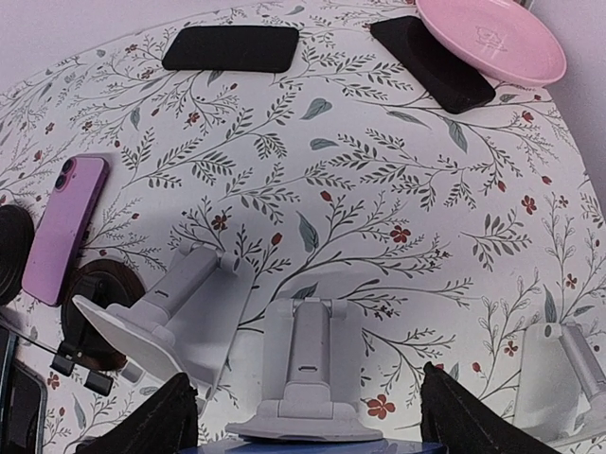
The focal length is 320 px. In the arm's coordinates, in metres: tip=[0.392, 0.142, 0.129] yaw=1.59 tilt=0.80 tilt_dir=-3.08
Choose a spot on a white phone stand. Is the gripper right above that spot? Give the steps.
White phone stand: pixel (203, 323)
Spot straight below the gripper: (313, 372)
Gap right in the picture ~ -0.079 m
Gap up in the picture ~ 0.028 m
Picture right, in the arm's axes = (cos(yaw), sin(yaw)) = (cos(1.59), sin(1.59)) = (-0.019, 1.000)
Picture up, in the arm's axes = (-sin(yaw), cos(yaw)) = (-1.000, -0.019)
Move = gap right * picture right + gap up * picture up = -0.079 * (-0.019, 1.000) + 0.028 * (-1.000, -0.019) = (-0.026, -0.080) m
Target = tip + move = (0.392, 0.142) + (-0.026, -0.080) = (0.366, 0.062) m
Length of the move = sqrt((-0.026)**2 + (-0.080)**2) = 0.084 m
Lined up (within 0.02 m)? 0.084 >= 0.02, so no
